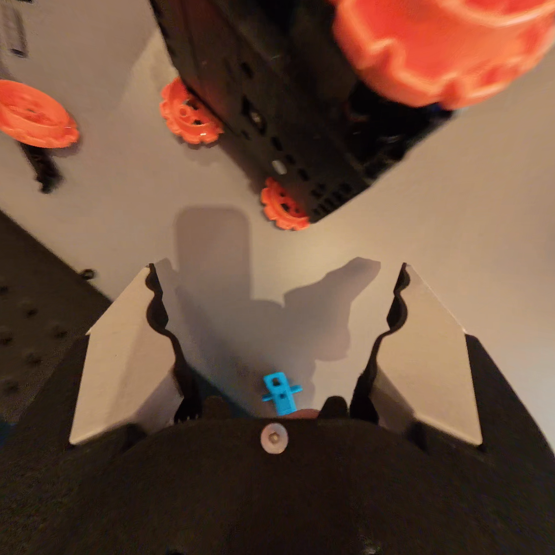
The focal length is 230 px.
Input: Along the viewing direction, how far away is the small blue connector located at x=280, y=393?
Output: The depth is 16.4 cm.
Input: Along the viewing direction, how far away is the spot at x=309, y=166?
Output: The depth is 8.7 cm.
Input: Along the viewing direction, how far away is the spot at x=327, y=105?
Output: The depth is 6.5 cm.
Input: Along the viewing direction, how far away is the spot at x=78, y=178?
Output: The depth is 15.3 cm.
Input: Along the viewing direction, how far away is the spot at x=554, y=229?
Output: The depth is 16.1 cm.
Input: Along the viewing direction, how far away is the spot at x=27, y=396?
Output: The depth is 14.6 cm.
